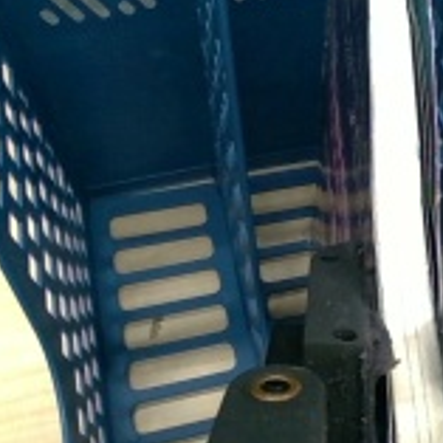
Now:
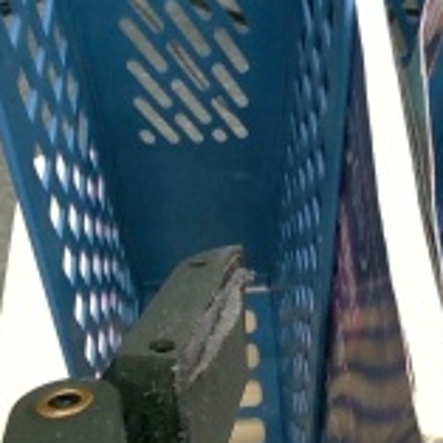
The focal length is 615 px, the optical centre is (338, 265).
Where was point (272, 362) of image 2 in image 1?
[226, 249]
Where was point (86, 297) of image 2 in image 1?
[0, 176]
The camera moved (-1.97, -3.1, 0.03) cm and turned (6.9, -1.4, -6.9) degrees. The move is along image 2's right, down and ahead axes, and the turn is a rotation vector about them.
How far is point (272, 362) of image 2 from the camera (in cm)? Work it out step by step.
In image 1: (226, 249)
Lens distortion: small
Without the rotation = (226, 249) rotated by (-6.9, 1.4, 6.9) degrees = (239, 311)
Shift in y = 311 - 362 = -51 px
Pixels from centre = 311 - 265 = 46 px
Depth = (focal length * move down - pixels from centre * move ahead) / shift = (615 * (-3.1) - 46 * 0.03) / (-51) = (-1906.5 - 1.38) / (-51) = -1907.88 / (-51) = 37.4 cm
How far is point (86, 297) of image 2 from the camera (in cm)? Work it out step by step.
In image 1: (0, 176)
Lens distortion: small
Without the rotation = (0, 176) rotated by (-6.9, 1.4, 6.9) degrees = (32, 213)
Shift in y = 213 - 297 = -84 px
Pixels from centre = 213 - 265 = -52 px
Depth = (focal length * move down - pixels from centre * move ahead) / shift = (615 * (-3.1) - (-52) * 0.03) / (-84) = (-1906.5 - (-1.56)) / (-84) = -1904.94 / (-84) = 22.7 cm
